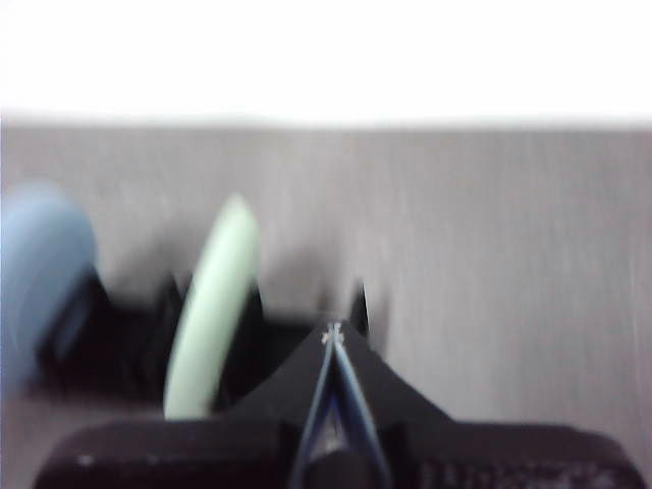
Seen from the camera, of the point at [159, 392] and the point at [594, 194] the further one is the point at [594, 194].
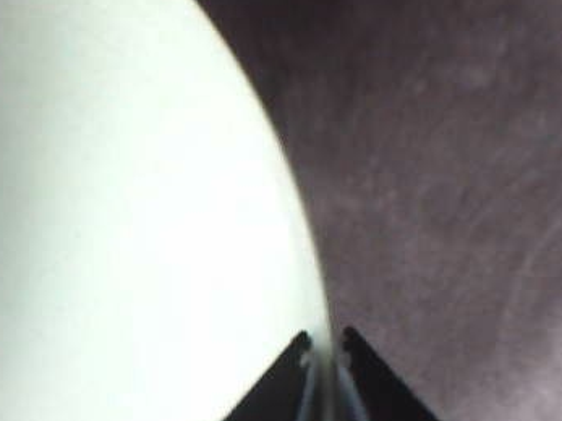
Seen from the camera, of the point at [326, 190] and the point at [180, 4] the further one is the point at [326, 190].
